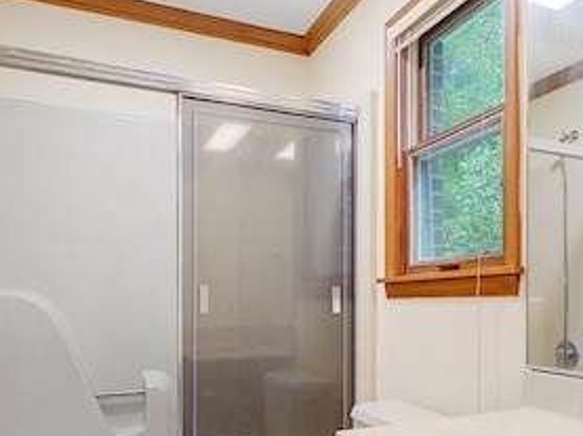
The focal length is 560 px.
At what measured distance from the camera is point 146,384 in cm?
251

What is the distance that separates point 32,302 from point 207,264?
731mm

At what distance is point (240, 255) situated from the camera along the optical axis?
2365 mm

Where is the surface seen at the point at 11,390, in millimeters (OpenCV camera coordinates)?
(-1058, 678, 2191)

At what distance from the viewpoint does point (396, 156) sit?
83.1 inches

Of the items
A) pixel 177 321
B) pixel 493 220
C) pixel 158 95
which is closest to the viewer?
pixel 493 220

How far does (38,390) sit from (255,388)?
2.81ft

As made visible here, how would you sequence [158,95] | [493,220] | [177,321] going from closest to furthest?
[493,220] → [177,321] → [158,95]

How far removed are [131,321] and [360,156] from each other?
4.23ft

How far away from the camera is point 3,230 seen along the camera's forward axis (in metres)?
2.33

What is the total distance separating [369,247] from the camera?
230 centimetres

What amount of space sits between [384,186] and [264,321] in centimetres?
75

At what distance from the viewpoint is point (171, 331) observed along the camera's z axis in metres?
2.46

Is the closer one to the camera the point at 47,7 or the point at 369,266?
the point at 369,266

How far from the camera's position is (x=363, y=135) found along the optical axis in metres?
2.38

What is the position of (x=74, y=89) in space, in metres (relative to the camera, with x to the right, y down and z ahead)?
(-0.95, -0.54, 2.72)

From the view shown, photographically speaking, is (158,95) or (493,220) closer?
(493,220)

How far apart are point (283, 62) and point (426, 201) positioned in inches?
57.9

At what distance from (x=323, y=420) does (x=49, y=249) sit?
1402 millimetres

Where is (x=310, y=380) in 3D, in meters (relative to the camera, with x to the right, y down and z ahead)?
(0.09, 0.71, 2.35)

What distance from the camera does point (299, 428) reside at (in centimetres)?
228

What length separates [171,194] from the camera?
266 cm
